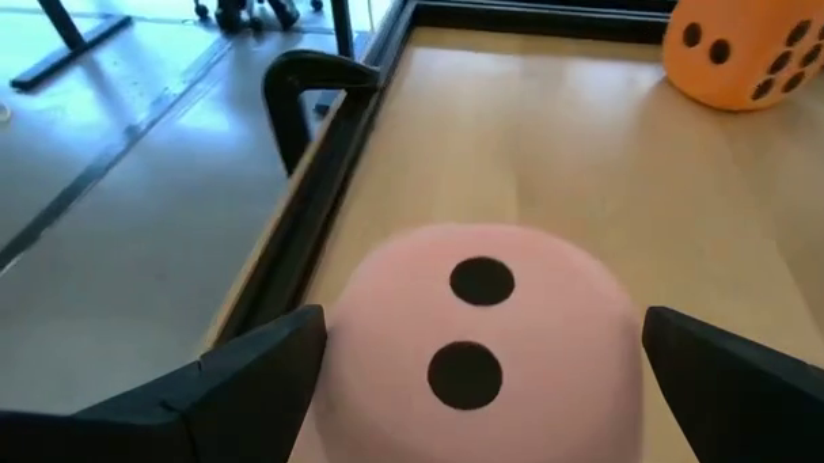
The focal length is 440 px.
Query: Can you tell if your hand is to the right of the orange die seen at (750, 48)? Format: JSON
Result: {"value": false}
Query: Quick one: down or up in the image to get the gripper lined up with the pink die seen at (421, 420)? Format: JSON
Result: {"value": "down"}
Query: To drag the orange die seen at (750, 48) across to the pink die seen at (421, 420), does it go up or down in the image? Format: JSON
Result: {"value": "down"}
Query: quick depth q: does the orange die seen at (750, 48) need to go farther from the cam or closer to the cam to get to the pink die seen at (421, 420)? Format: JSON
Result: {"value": "closer"}
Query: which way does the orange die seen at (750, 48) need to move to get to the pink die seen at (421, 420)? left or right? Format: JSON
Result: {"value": "left"}
